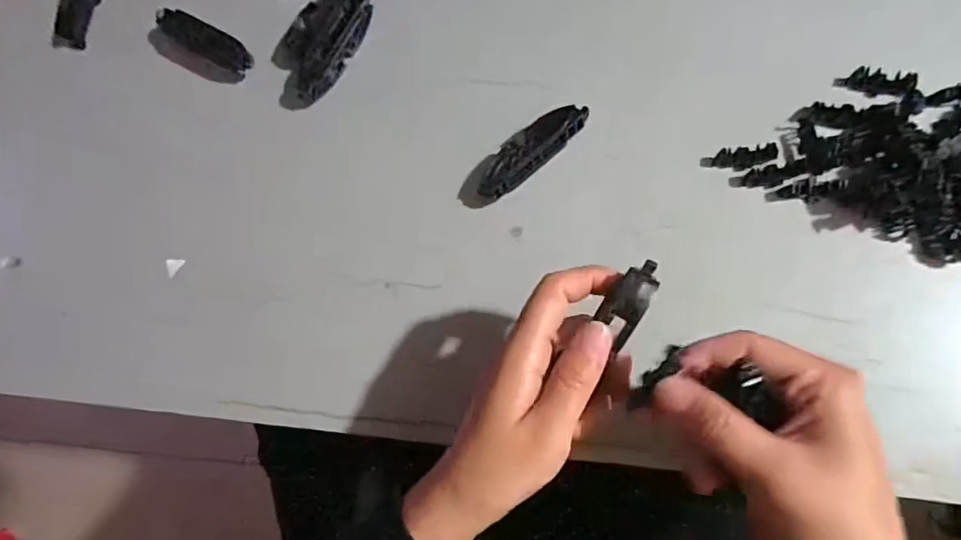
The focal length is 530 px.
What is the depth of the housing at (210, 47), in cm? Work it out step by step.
Opposite edges: (155, 16), (253, 66)
Actual size ~ 7.4 cm
Size in the image = sqrt((253 - 155)**2 + (66 - 16)**2) = 110 px
Distance from the camera = focal length * actual size / size in the image = 530 * 7.4 / 110 = 35.7 cm
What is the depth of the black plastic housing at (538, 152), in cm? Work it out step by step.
Opposite edges: (478, 196), (586, 106)
Actual size ~ 8.7 cm
Size in the image = sqrt((586 - 478)**2 + (196 - 106)**2) = 141 px
Distance from the camera = focal length * actual size / size in the image = 530 * 8.7 / 141 = 32.7 cm
